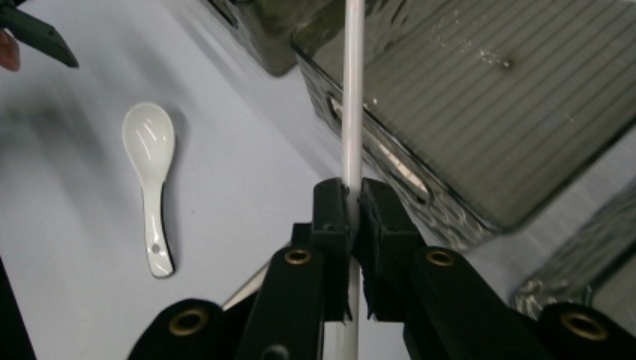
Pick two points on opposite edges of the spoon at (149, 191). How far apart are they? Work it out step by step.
True size ≈ 12.5 cm
Opposite edges: (149, 102), (149, 264)
Size in pixels = 264 − 102 = 162 px
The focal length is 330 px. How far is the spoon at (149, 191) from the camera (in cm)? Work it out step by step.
Depth = focal length × true size ÷ size in pixels = 330 × 12.5 ÷ 162 = 25.5 cm
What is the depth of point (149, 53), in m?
0.309
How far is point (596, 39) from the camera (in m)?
0.234
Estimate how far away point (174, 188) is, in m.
0.253
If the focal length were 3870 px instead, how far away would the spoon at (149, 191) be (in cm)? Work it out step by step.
Depth = focal length × true size ÷ size in pixels = 3870 × 12.5 ÷ 162 = 298.6 cm
